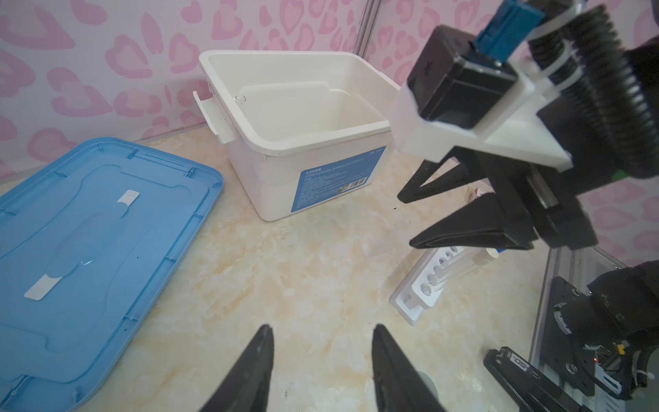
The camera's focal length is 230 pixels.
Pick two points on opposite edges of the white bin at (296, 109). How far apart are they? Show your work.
Real span ≈ 28.1 cm
Opposite edges: (294, 212), (297, 52)
Span in the image = √((297 − 294)² + (212 − 52)²) = 160 px
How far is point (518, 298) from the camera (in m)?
0.424
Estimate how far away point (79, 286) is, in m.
0.277
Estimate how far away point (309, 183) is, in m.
0.360
